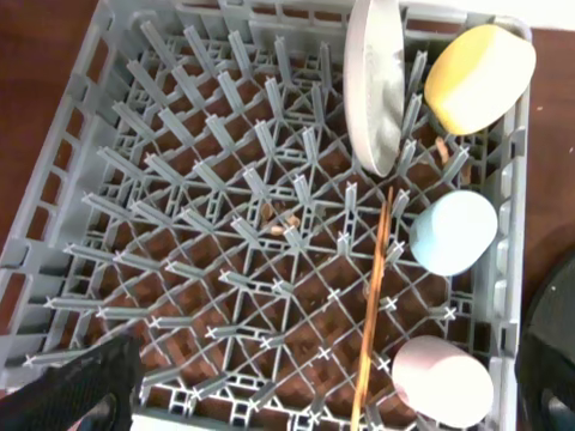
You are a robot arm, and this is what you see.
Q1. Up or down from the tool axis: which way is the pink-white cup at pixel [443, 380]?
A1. down

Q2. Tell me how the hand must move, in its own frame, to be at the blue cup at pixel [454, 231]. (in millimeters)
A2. right 108 mm / down 90 mm / forward 230 mm

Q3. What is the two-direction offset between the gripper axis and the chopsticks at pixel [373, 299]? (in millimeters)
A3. right 45 mm / down 195 mm

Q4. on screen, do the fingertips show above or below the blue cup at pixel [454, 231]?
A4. below

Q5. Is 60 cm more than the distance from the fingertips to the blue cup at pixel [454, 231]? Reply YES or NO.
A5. YES

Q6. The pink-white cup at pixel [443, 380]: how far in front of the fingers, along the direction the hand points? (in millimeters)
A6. 159 mm

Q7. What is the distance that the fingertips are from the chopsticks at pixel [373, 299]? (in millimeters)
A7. 334 mm

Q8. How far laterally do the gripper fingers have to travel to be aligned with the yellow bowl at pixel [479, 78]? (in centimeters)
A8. right 14.6 cm

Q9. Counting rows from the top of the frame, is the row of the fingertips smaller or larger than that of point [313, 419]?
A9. smaller

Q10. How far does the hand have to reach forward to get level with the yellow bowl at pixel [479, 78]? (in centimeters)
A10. 33.2 cm

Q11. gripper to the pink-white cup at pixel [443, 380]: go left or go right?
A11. right

